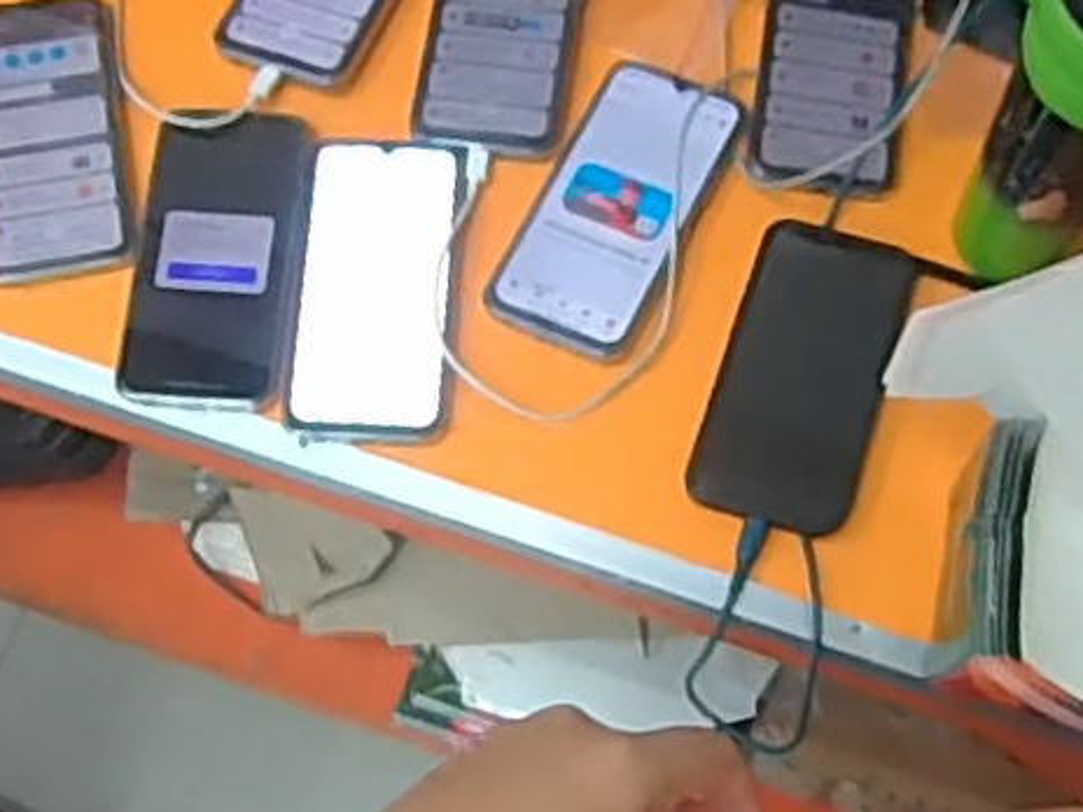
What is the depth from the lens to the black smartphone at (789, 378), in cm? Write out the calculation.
Edge pixels: (846, 233), (759, 522)
True size across the line of sight ≈ 15.4 cm
Size in pixels = sqrt((846 - 759)^2 + (522 - 233)^2) = 302 px
Focal length ≈ 1410 px
Depth = focal length * true size / size in pixels = 1410 * 15.4 / 302 = 71.9 cm
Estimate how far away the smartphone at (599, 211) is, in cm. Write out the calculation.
Edge pixels: (685, 80), (545, 340)
True size across the line of sight ≈ 15.5 cm
Size in pixels = sqrt((685 - 545)^2 + (340 - 80)^2) = 295 px
Depth = focal length * true size / size in pixels = 1410 * 15.5 / 295 = 74.1 cm
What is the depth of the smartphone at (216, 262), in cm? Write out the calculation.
Edge pixels: (244, 116), (204, 406)
True size across the line of sight ≈ 15.1 cm
Size in pixels = sqrt((244 - 204)^2 + (406 - 116)^2) = 293 px
Depth = focal length * true size / size in pixels = 1410 * 15.1 / 293 = 72.7 cm
